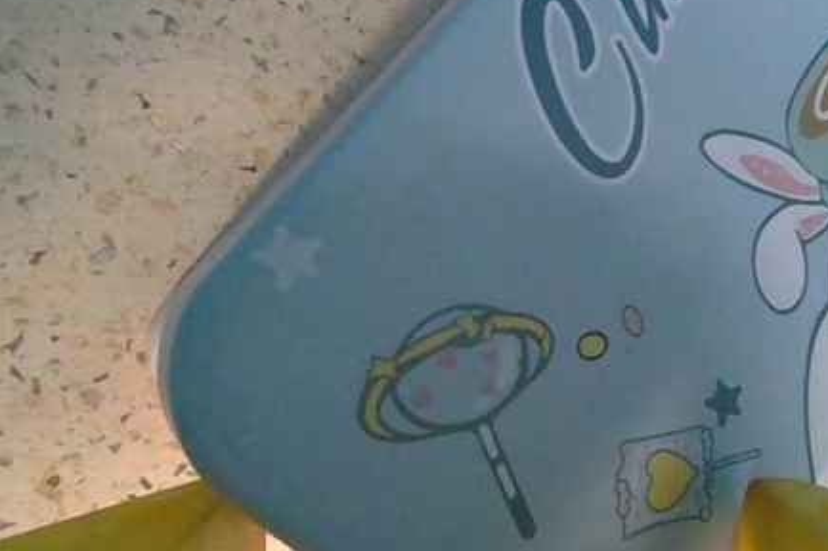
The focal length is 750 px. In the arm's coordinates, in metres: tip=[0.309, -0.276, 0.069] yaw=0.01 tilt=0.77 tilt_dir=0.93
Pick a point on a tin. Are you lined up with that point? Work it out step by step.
Tin: at (641, 266)
Spot straight below the gripper: (497, 519)
Offset right in the image ≈ 0.017 m
Offset up in the image ≈ 0.032 m
Image right, in the arm's axes = (cos(yaw), sin(yaw)) = (cos(0.01), sin(0.01)) = (1.000, 0.010)
Image up, in the arm's axes = (-sin(yaw), cos(yaw)) = (-0.010, 1.000)
Move = offset right * image right + offset up * image up = 0.017 * (1.000, 0.010) + 0.032 * (-0.010, 1.000) = (0.017, 0.032) m
Goal = tip + move = (0.309, -0.276) + (0.017, 0.032) = (0.326, -0.244) m
Length of the move = sqrt(0.017^2 + 0.032^2) = 0.036 m
Lined up (within 0.02 m)? 0.036 >= 0.02, so no
